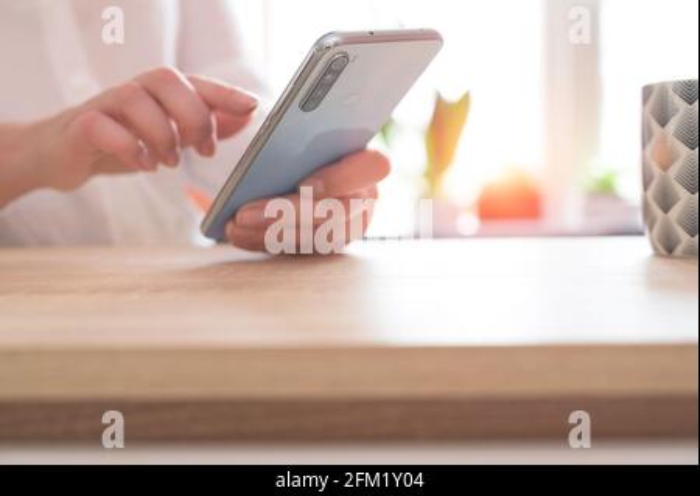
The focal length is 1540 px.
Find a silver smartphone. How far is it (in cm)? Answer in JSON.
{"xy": [324, 114], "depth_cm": 80.1}
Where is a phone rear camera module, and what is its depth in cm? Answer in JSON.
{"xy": [325, 83], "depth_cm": 77.1}
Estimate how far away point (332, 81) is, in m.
0.77
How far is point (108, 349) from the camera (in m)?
0.57
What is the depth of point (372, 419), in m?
0.59
